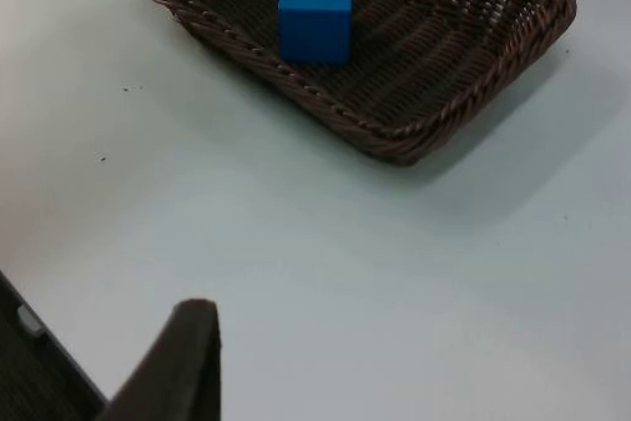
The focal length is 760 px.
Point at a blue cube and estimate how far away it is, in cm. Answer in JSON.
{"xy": [316, 11], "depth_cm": 51.2}
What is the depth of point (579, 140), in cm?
50.5
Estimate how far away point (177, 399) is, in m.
0.083
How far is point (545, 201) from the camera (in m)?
0.473
